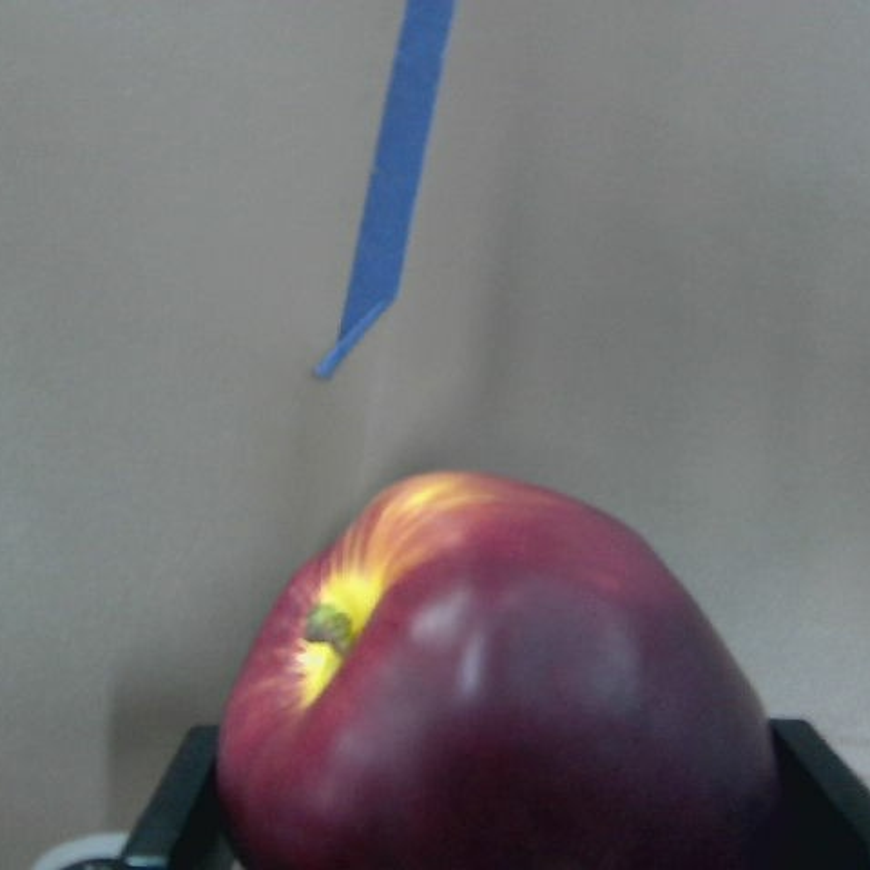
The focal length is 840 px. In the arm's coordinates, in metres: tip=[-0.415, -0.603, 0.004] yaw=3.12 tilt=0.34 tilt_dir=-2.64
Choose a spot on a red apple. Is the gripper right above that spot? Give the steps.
Red apple: at (484, 687)
Going straight down, the gripper lands at: (492, 739)
Offset right in the picture ≈ -0.017 m
Offset up in the picture ≈ 0.022 m
Picture right, in the arm's axes = (cos(yaw), sin(yaw)) = (cos(3.12), sin(3.12)) = (-1.000, 0.022)
Picture up, in the arm's axes = (-sin(yaw), cos(yaw)) = (-0.022, -1.000)
Move = offset right · picture right + offset up · picture up = -0.017 · (-1.000, 0.022) + 0.022 · (-0.022, -1.000) = (0.017, -0.022) m
New position = tip + move = (-0.415, -0.603) + (0.017, -0.022) = (-0.398, -0.625) m
Distance to move = √(0.017² + (-0.022)²) = 0.028 m
Lined up (within 0.02 m)? 0.028 ≥ 0.02, so no
